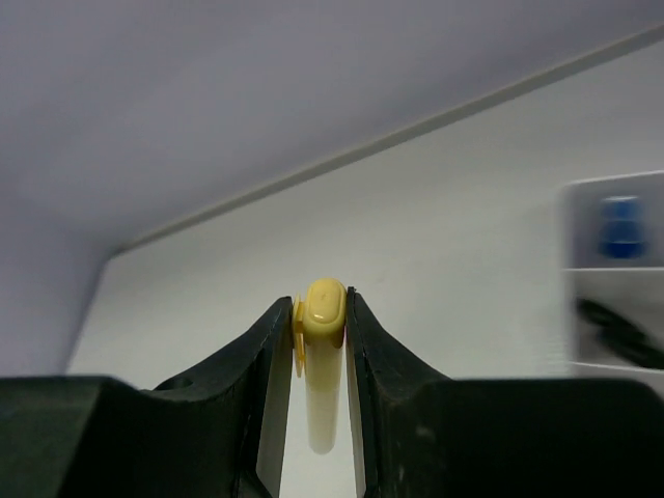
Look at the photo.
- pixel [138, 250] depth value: 32.1 inches
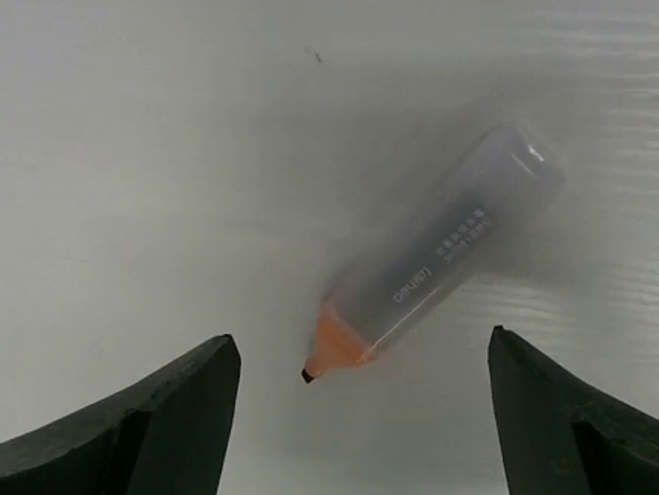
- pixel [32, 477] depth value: 2.7 inches
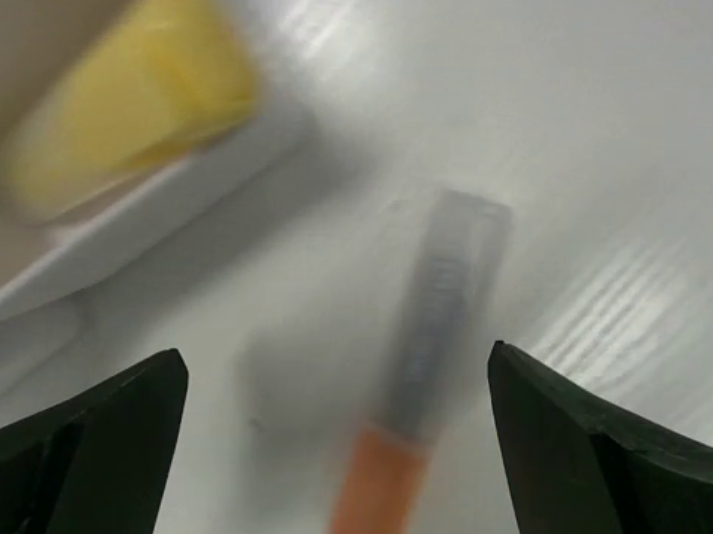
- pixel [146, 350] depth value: 7.5 inches
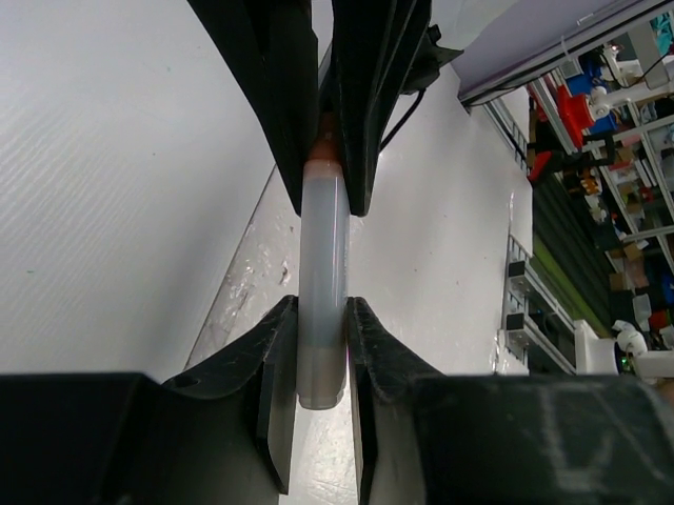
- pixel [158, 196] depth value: 12.2 inches
